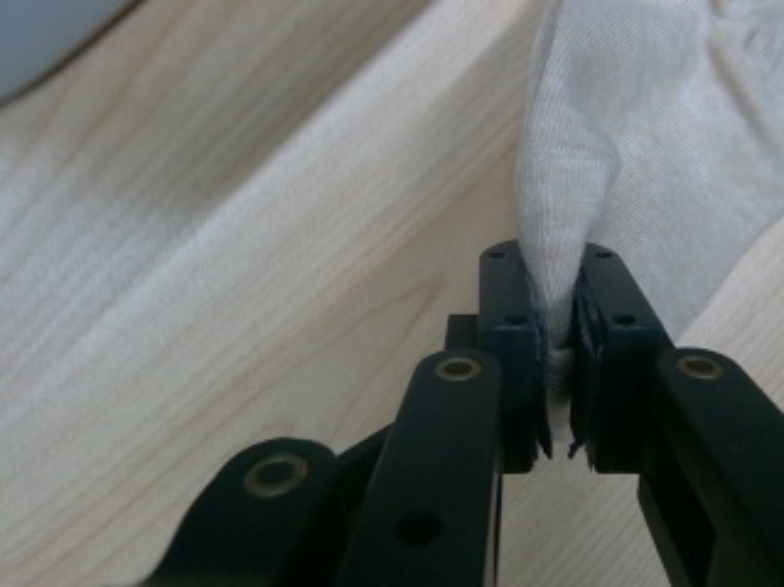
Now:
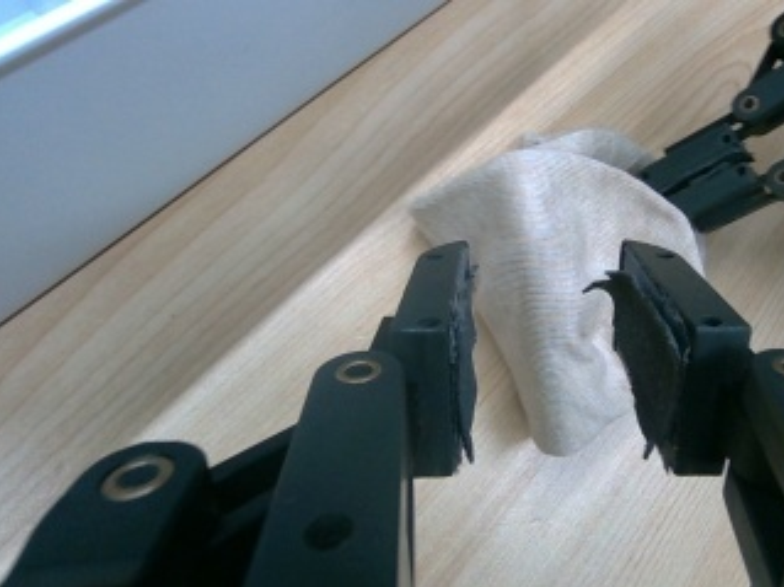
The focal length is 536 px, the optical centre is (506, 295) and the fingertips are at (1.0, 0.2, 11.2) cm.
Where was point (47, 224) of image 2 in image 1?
out of view
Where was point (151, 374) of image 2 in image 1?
[278, 90]
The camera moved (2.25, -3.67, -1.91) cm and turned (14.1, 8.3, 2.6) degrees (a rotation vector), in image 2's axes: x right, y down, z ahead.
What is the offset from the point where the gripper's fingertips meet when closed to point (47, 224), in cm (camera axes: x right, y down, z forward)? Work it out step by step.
Same point in image 1: out of view, so can't triangulate
Depth by eye ≈ 12.0 cm
Right of the camera = (x - centre x) · depth / focal length = (47 - 506) · 12.0 / 536 = -10.3 cm
Down from the camera = (y - centre y) · depth / focal length = (224 - 295) · 12.0 / 536 = -1.6 cm
Offset = (right, down, depth) - fingertips = (-10.3, -1.6, 12.0) - (1.0, 0.2, 11.2) = (-11.3, -1.8, 0.8) cm
Would closing now pinch that exact spot? no
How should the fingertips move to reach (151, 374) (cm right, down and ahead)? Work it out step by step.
Same point in image 1: (278, 90)
Lens distortion: small
Corrected for the turn = (278, 90) rotated by (-14.1, -8.3, -2.6) degrees = (190, 234)
Parallax in y = 234 - 374 = -140 px
Pixels from centre = 234 - 295 = -61 px
Depth = (focal length · move down - pixels from centre · move ahead) / parallax = (536 · (-3.67) - (-61) · (-1.91)) / (-140) = (-1967.12 - 116.51) / (-140) = -2083.63 / (-140) = 14.9 cm
Right of the camera = (x - centre x) · depth / focal length = (151 - 506) · 14.9 / 536 = -9.9 cm
Down from the camera = (y - centre y) · depth / focal length = (374 - 295) · 14.9 / 536 = 2.2 cm
Offset = (right, down, depth) - fingertips = (-9.9, 2.2, 14.9) - (1.0, 0.2, 11.2) = (-10.9, 2.0, 3.7) cm
Would closing now pinch that exact spot? no
